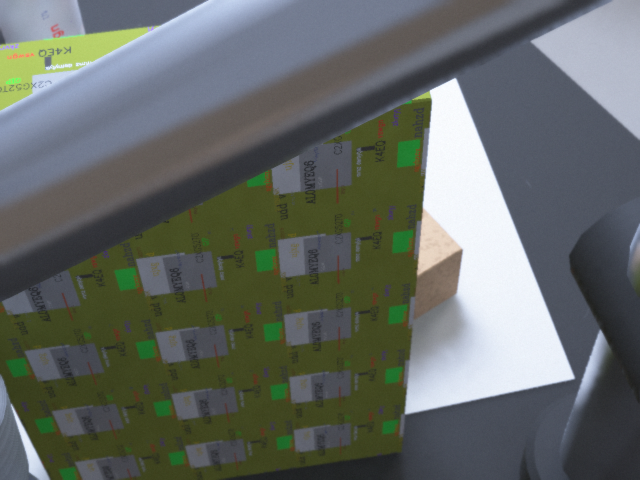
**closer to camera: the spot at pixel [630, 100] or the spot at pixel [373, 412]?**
Looks like the spot at pixel [373, 412].

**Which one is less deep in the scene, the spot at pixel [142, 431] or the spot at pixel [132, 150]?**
the spot at pixel [132, 150]

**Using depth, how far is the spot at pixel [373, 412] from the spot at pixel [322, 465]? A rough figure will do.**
Straight line: 6 cm.

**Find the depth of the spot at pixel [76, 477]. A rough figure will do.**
Maybe 61 cm.

